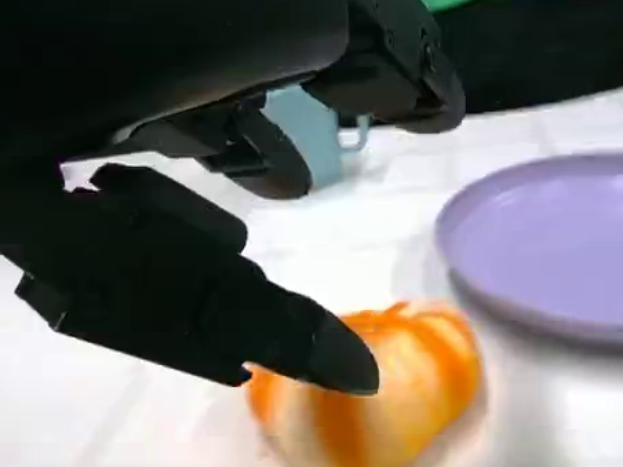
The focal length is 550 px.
What is the distance between the camera and the bread at [410, 400]?

That's 20.9 cm.

What is the distance between the camera and point [556, 115]?

That's 51.9 cm.

What is the distance between the camera and point [72, 340]?

That's 36.2 cm.

What is the distance between the camera and point [503, 386]?

That's 24.6 cm.

What is the distance between the camera and point [510, 265]?

That's 31.8 cm.

